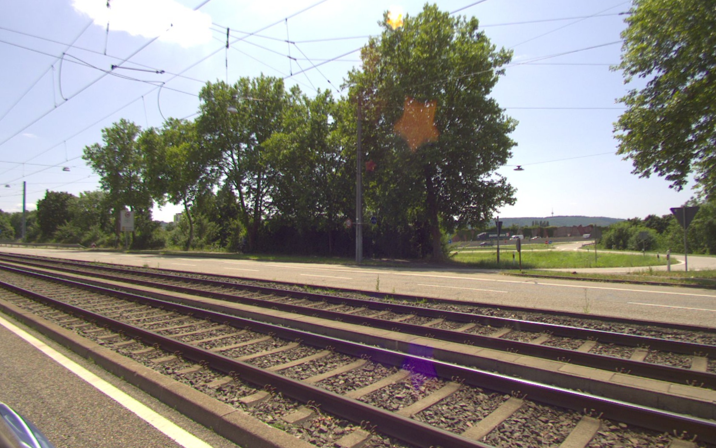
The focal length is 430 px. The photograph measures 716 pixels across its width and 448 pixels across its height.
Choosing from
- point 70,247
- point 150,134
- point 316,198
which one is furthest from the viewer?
point 70,247

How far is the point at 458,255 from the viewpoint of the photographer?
38000 mm

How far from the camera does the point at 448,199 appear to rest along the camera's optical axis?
33279 mm

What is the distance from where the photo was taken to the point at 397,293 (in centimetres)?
1212

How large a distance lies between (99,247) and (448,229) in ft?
192

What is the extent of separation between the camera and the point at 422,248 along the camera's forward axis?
119ft

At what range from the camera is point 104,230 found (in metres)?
72.0

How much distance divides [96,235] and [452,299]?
2890 inches

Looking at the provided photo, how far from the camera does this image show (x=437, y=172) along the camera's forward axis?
106ft

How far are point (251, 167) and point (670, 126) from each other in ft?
109

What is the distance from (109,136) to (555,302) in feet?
210

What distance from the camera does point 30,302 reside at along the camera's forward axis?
10.9 m

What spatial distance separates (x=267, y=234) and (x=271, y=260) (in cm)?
1008

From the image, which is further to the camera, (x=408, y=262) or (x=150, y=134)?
(x=150, y=134)

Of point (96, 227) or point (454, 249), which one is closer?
point (454, 249)

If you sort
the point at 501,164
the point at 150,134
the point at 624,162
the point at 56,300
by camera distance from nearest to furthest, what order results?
the point at 56,300, the point at 624,162, the point at 501,164, the point at 150,134

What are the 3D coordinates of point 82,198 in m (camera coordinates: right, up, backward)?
(-46.96, 4.31, -73.81)

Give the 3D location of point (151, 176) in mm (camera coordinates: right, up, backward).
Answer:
(-24653, 5510, -51391)

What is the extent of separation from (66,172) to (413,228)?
1283 inches

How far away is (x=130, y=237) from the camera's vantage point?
63.0 meters

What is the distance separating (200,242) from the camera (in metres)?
55.6

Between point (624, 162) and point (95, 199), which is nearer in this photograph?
point (624, 162)

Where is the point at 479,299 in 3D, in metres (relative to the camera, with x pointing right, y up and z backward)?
(3.07, -1.86, -10.67)
